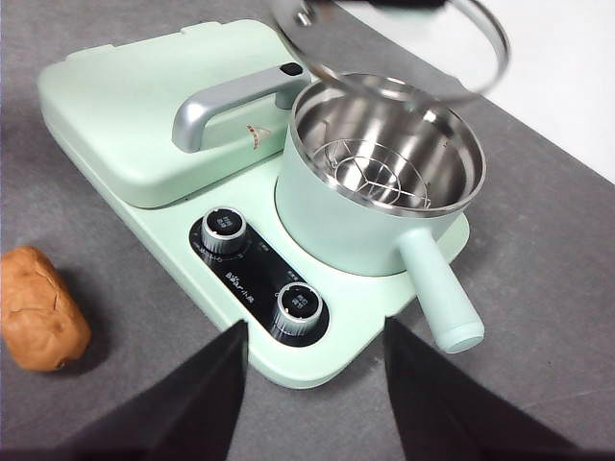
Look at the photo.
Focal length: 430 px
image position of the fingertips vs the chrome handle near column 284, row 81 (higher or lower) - lower
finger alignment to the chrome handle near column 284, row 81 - 26 mm to the left, then 56 mm up
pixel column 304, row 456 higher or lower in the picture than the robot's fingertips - lower
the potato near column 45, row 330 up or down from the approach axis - down
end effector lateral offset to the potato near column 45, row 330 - 178 mm to the left
